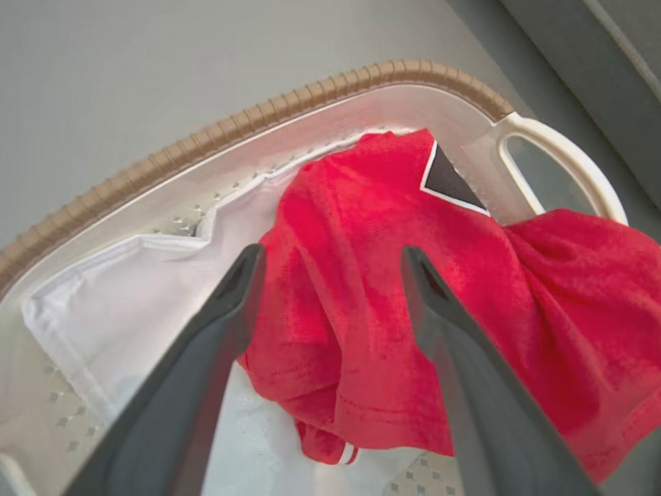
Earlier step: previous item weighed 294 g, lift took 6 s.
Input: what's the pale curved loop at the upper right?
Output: the basket's handle
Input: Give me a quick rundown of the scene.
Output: A pale plastic basket with a tan ribbed rim sits on a grey surface, holding a white cloth and a red one with a dark, white-edged patch. The red cloth spills over the right side. Two dark gripper fingers reach in from the bottom of the view.
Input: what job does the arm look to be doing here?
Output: handling laundry in a basket
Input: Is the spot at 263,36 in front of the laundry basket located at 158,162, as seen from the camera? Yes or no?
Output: no
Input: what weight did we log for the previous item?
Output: 294 g
